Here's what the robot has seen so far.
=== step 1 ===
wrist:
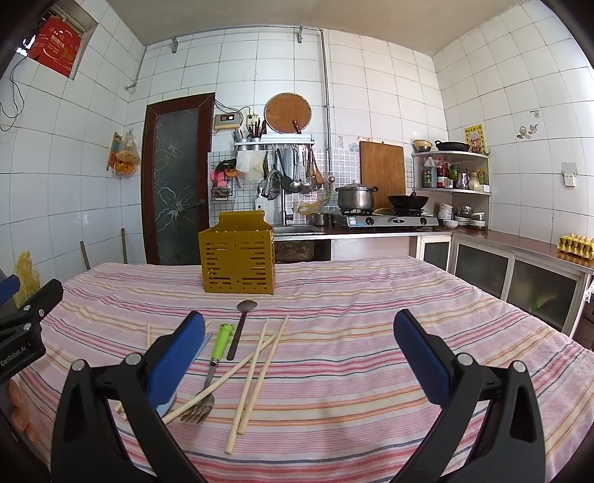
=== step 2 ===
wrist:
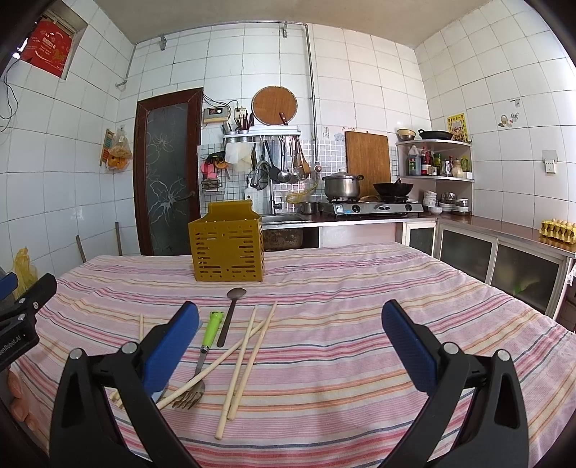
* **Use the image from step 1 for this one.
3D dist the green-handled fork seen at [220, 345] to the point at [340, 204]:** 133 cm
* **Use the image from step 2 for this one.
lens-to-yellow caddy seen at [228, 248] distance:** 44 cm
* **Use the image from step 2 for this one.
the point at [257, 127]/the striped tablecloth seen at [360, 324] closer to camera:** The striped tablecloth seen at [360, 324]
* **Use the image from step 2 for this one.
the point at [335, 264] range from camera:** 51 cm
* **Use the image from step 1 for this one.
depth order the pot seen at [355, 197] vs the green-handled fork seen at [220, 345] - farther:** The pot
